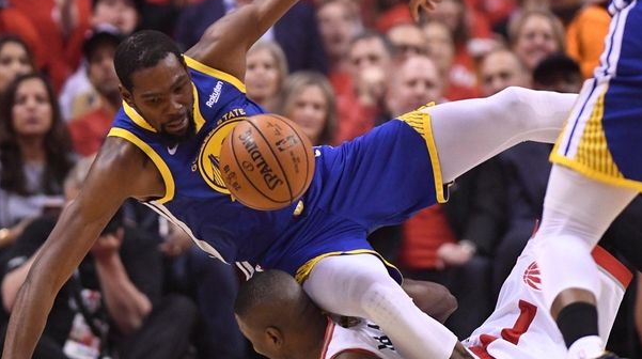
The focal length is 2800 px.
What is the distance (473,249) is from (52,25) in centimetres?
418

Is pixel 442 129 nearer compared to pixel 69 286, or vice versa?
pixel 442 129

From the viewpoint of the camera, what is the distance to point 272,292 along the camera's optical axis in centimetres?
1025

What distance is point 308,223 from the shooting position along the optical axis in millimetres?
11049

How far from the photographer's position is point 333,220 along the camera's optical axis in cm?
1112

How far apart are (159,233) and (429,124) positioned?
4.93 meters

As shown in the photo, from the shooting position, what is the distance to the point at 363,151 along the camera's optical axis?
11.4 metres

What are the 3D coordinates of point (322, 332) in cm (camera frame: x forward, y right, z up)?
(1038, 0, -57)

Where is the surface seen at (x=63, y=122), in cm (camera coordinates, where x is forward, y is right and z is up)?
(1574, -144, 32)

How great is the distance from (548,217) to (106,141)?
8.63 ft

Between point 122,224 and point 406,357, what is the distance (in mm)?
5128

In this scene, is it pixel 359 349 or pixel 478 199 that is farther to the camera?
pixel 478 199

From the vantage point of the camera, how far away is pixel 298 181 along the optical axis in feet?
33.4

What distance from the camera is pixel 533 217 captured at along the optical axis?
15.7 meters

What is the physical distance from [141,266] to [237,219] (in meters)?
3.99

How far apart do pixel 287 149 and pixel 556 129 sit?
3.51 feet

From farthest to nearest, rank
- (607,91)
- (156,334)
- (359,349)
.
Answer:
(156,334) → (359,349) → (607,91)

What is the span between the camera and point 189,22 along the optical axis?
1872cm

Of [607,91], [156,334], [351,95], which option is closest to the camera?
[607,91]

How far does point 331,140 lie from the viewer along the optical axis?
53.7ft

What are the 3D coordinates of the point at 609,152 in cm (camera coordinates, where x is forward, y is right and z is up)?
(834, 86, 8)

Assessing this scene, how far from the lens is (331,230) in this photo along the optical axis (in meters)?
11.0

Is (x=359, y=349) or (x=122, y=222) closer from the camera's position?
(x=359, y=349)
